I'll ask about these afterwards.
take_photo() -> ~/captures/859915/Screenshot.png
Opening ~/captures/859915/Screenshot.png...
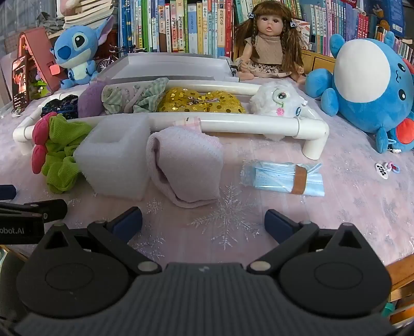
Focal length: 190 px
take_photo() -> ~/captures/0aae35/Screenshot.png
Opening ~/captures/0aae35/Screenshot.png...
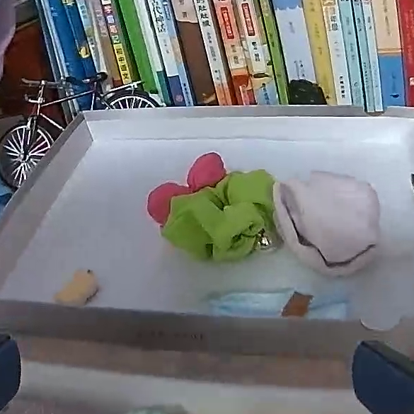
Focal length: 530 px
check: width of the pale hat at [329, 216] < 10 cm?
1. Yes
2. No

1

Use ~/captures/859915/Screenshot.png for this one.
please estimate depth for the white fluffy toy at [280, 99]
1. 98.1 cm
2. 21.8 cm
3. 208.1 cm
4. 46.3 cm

2

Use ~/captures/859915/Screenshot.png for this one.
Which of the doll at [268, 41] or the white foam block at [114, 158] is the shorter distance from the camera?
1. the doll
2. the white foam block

2

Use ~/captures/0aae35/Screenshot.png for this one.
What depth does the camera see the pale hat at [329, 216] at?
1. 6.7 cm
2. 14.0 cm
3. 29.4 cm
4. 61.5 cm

3

